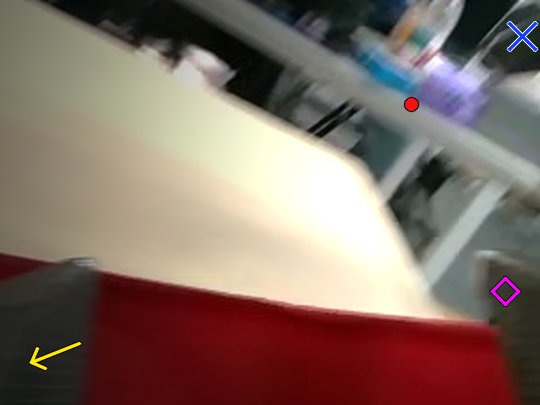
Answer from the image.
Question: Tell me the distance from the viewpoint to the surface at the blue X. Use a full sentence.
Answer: The distance between the lens and the surface at the blue X is 10.7 inches.

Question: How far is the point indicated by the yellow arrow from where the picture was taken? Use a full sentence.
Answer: The camera is separated from the point indicated by the yellow arrow by 2.9 inches.

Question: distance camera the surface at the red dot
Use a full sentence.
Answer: The distance from the camera to the surface at the red dot is 43.5 inches.

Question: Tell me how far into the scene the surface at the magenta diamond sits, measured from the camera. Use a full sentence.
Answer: The surface at the magenta diamond sits 4.1 inches from the camera.

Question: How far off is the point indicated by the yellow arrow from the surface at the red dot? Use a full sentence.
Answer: The straight-line distance between the surface at the red dot and the point indicated by the yellow arrow is 42.0 inches.

